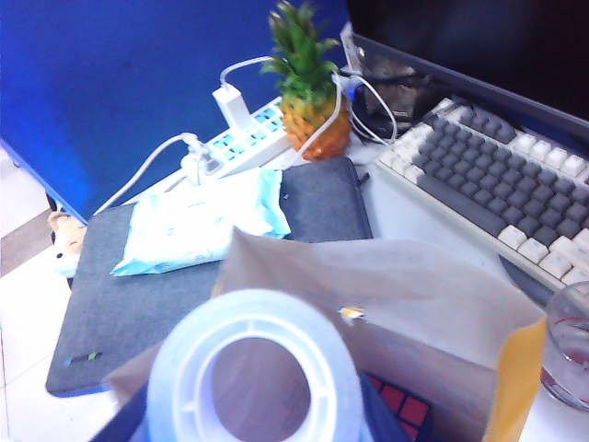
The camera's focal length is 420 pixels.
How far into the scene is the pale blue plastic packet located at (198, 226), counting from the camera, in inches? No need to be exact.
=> 21
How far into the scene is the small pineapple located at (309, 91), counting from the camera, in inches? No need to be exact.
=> 22
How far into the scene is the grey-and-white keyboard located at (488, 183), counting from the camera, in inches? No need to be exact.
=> 19
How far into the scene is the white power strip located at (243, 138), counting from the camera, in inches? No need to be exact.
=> 27
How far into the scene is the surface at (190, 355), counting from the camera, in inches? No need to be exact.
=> 4
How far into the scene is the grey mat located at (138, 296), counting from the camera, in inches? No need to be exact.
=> 21
